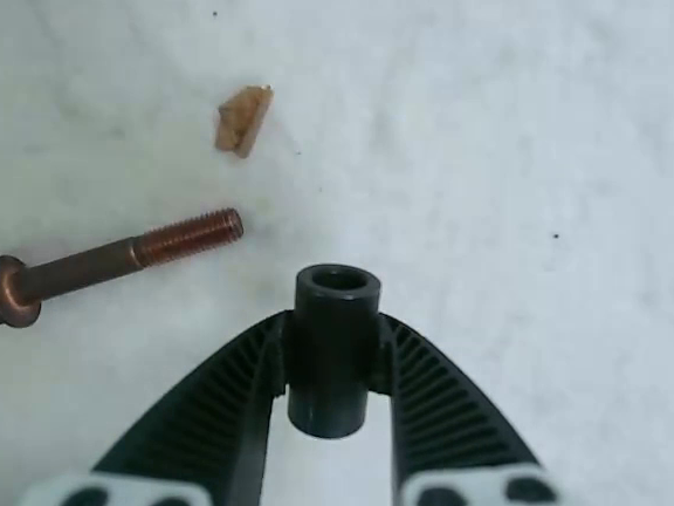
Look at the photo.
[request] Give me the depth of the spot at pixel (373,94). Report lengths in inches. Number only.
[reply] 5.3
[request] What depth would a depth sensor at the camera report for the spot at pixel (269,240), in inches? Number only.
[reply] 5.8
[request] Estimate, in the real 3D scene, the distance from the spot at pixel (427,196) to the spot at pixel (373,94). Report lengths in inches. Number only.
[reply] 1.2
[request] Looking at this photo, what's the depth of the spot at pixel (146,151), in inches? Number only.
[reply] 5.6
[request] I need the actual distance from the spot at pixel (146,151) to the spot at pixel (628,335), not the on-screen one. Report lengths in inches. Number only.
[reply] 5.7
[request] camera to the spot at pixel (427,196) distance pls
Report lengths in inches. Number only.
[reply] 5.6
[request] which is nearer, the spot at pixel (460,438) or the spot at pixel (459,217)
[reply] spot at pixel (460,438)
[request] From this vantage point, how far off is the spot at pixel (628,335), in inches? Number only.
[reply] 6.1
